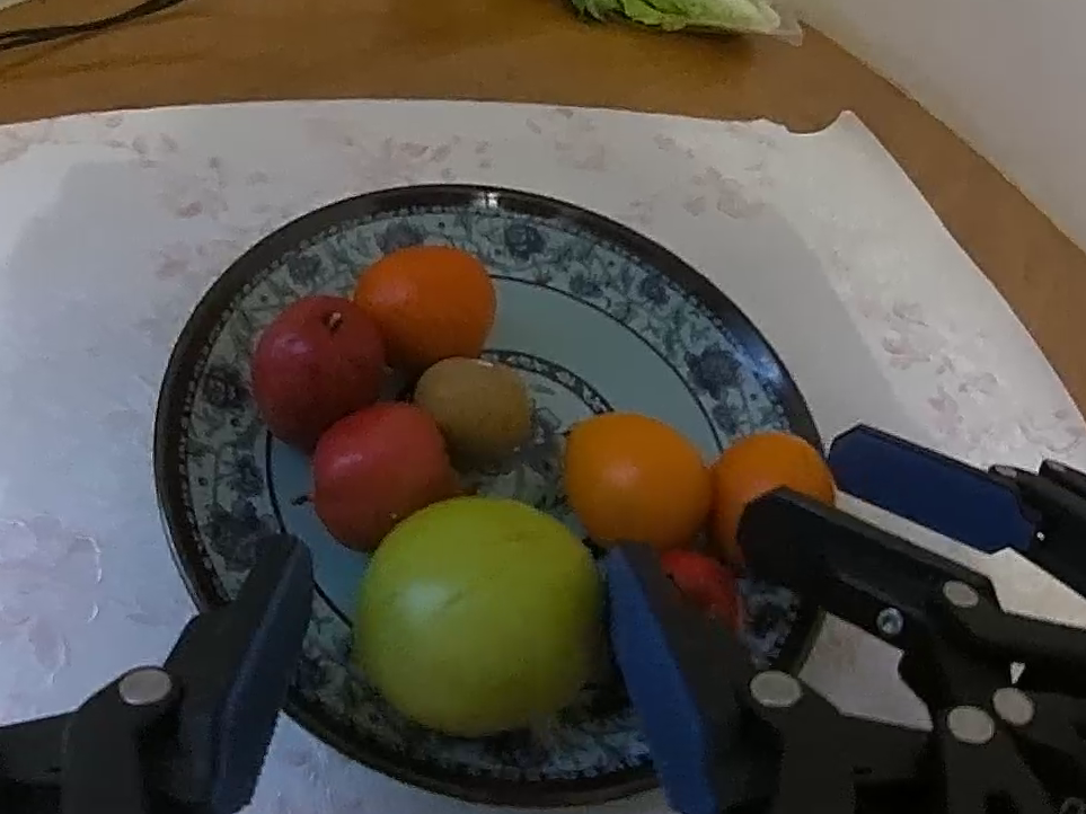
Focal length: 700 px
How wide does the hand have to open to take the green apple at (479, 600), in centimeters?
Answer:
roughly 4.2 cm
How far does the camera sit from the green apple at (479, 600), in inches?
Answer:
4.2 in, roughly.
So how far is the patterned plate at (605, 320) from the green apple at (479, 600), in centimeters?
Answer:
Somewhere around 12.7 cm.
